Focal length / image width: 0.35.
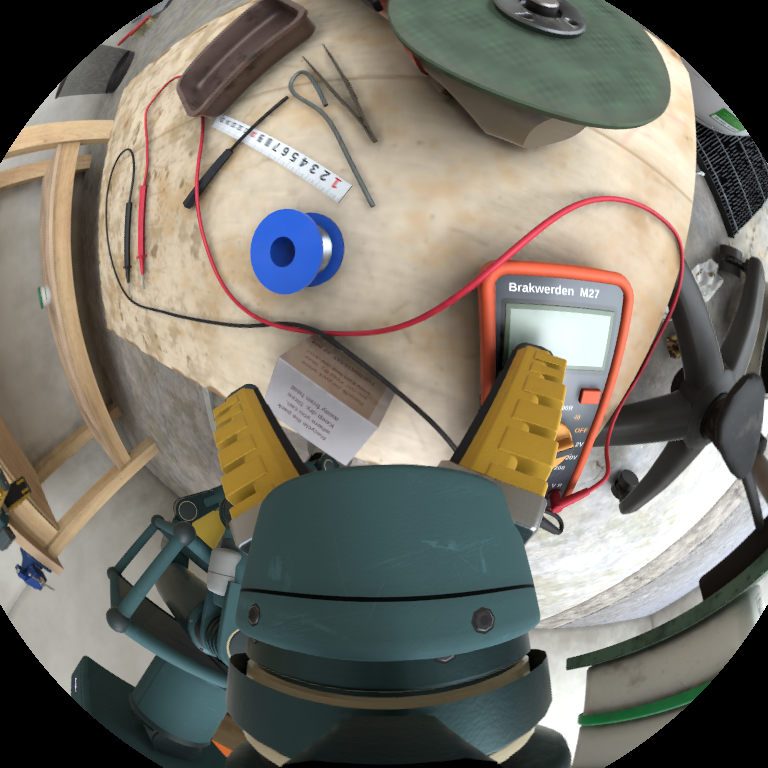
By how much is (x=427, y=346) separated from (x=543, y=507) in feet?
0.421

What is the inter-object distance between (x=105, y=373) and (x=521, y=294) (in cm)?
178.1

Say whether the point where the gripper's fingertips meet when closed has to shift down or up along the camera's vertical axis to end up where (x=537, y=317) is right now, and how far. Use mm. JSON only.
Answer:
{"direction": "up", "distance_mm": 33}

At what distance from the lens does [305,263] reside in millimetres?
128

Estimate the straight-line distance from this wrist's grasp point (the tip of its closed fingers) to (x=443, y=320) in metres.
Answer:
0.064

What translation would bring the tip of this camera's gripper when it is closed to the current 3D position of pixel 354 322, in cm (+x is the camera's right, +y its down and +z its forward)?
(-1.9, -4.3, 5.2)

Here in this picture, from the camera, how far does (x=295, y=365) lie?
0.480 feet

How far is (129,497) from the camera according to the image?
105.4cm

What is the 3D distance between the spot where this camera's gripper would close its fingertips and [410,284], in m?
0.070

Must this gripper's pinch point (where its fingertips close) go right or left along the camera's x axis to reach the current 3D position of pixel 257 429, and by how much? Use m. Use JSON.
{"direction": "left", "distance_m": 0.045}

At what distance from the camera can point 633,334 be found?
4.56 inches

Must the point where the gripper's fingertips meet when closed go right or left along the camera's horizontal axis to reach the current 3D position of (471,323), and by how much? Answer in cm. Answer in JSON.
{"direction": "right", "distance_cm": 5.1}

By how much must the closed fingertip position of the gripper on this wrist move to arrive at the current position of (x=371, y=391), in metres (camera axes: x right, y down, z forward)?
(-0.008, 0.002, 0.049)

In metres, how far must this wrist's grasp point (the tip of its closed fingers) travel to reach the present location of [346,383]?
0.047

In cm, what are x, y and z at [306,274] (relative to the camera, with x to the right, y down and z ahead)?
(-4.2, -5.9, 13.1)

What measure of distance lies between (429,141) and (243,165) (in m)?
0.135

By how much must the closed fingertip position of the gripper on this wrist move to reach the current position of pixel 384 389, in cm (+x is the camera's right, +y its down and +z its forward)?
(0.0, 0.1, 5.8)

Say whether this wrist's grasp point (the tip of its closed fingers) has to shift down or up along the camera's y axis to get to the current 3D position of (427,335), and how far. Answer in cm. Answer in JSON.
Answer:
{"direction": "up", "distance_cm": 3.3}

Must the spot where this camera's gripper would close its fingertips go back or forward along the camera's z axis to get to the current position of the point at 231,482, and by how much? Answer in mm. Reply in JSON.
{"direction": "back", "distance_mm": 51}

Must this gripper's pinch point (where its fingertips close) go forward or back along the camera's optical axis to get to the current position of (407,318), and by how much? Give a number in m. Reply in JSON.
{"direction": "forward", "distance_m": 0.041}
